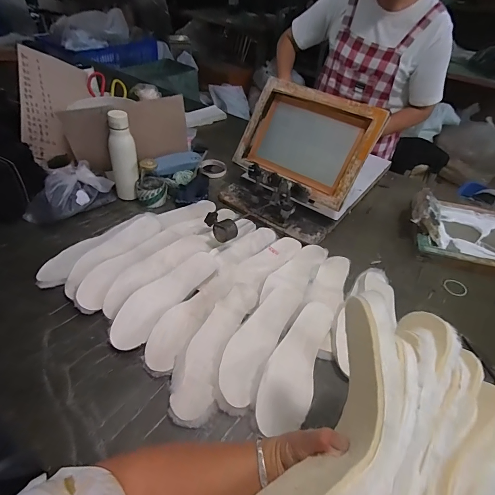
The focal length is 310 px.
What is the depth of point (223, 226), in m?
0.72
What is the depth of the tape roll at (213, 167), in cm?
107.2
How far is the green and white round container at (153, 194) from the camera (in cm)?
91.1
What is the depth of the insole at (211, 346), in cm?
57.9
